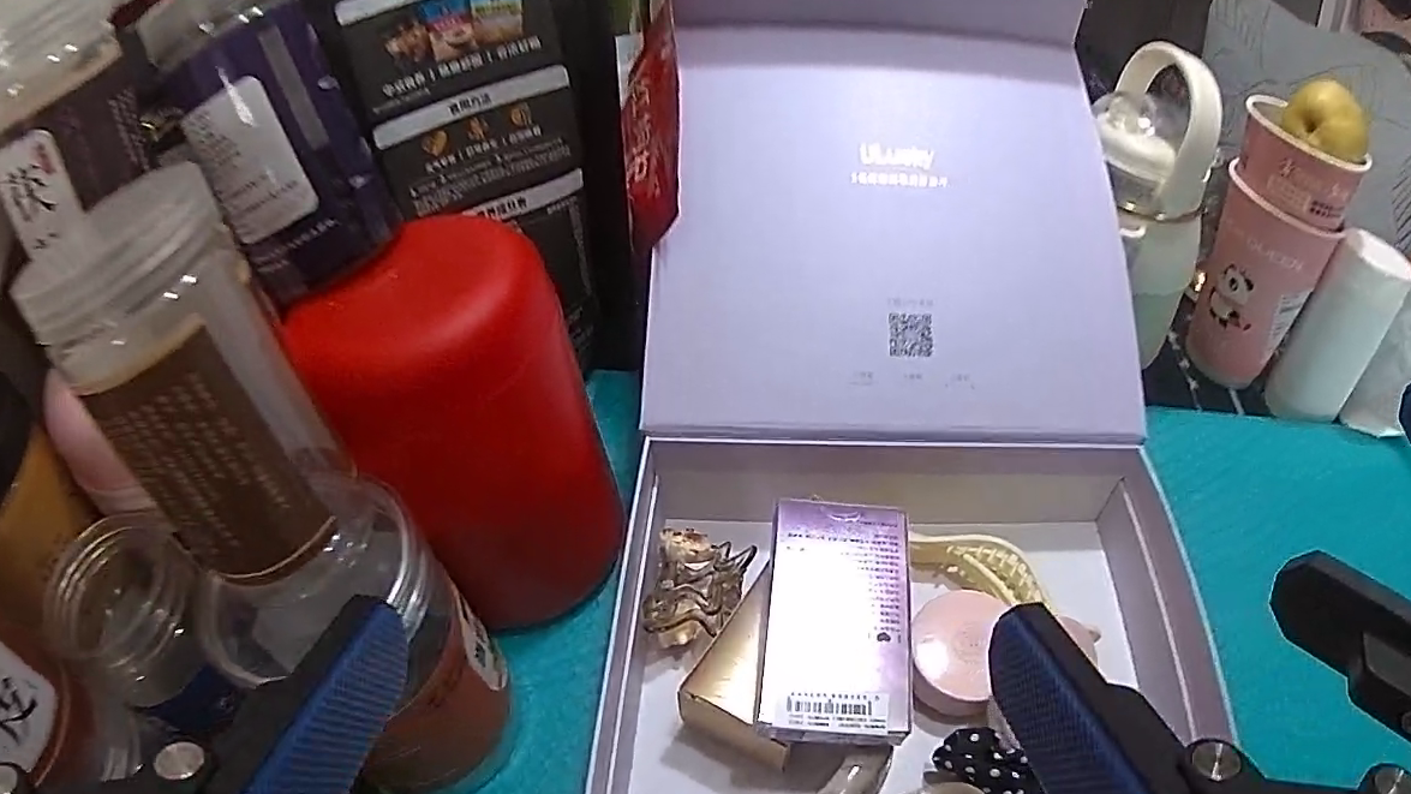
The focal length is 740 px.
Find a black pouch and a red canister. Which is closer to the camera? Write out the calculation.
Black pouch: pixel (466, 87), depth: about 27.7 cm
Red canister: pixel (454, 411), depth: about 22.0 cm
Depths: 22.0 < 27.7
Closer to the camera: red canister
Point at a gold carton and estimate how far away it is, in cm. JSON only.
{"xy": [723, 681], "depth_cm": 23.9}
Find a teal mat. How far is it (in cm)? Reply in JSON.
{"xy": [526, 783], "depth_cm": 25.1}
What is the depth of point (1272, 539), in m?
0.293
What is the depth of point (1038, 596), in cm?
27.1
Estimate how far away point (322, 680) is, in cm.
8.4
